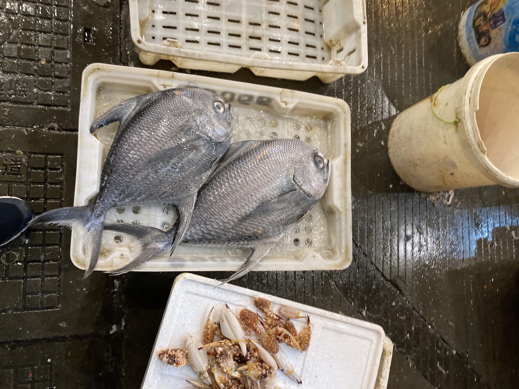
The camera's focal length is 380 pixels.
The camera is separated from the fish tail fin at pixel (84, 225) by 713mm.
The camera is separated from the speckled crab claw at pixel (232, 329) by 796mm.
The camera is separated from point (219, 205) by 773mm.
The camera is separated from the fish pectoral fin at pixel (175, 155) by 735mm.
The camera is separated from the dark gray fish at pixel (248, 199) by 780mm.
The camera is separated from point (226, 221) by 775mm.
